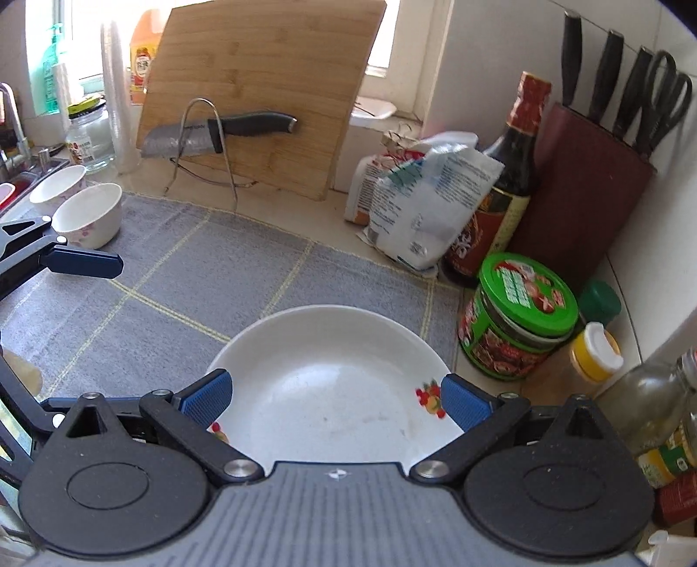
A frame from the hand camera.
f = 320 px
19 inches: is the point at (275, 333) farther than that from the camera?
No.
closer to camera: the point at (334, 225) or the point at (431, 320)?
I'd say the point at (431, 320).
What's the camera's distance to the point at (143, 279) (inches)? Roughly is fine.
Looks like 12 inches.
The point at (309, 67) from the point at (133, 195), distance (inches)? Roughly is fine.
Best guess: 13 inches.
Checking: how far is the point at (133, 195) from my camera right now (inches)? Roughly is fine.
16 inches from the camera.
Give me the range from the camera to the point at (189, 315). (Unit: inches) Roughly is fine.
Approximately 11 inches.
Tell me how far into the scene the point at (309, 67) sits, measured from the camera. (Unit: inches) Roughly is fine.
About 11 inches.
